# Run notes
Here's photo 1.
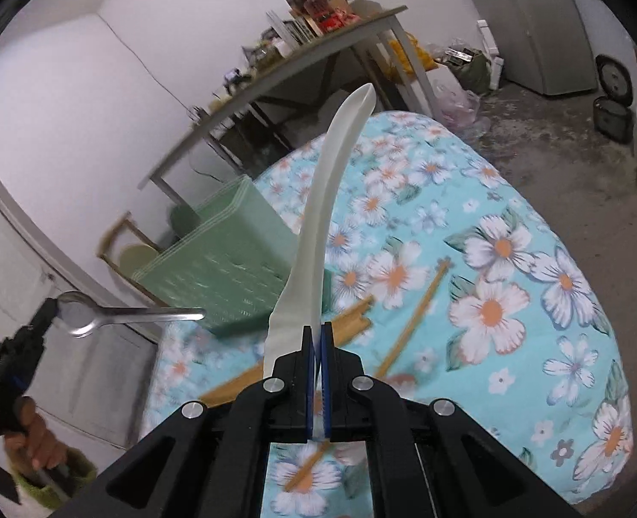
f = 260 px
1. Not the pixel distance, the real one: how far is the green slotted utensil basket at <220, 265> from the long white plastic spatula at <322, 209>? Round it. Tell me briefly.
Roughly 14 centimetres in a straight line.
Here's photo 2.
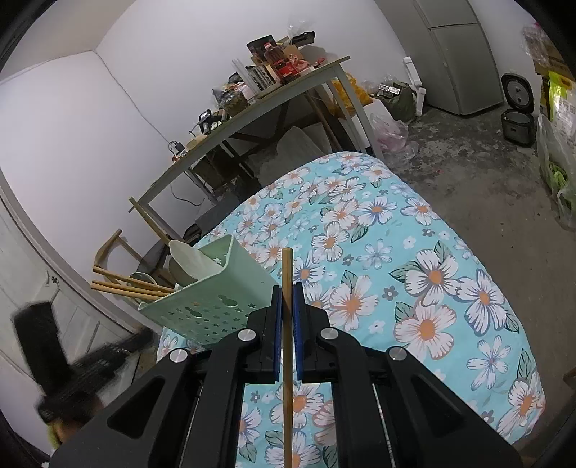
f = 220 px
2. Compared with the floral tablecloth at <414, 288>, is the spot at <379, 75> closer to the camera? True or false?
False.
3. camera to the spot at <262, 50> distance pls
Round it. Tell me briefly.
About 115 centimetres.
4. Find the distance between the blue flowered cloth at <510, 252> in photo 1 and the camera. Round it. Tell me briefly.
Looks like 18 centimetres.
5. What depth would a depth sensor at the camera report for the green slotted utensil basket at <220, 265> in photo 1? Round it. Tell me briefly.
22 centimetres from the camera.
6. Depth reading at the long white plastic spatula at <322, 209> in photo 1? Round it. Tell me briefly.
I'd estimate 11 centimetres.
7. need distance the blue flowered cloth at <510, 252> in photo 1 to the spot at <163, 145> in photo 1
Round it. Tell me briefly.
218 centimetres
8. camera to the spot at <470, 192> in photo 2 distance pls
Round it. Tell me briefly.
Somewhere near 76 centimetres.
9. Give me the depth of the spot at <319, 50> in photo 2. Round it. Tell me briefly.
Maybe 140 centimetres.
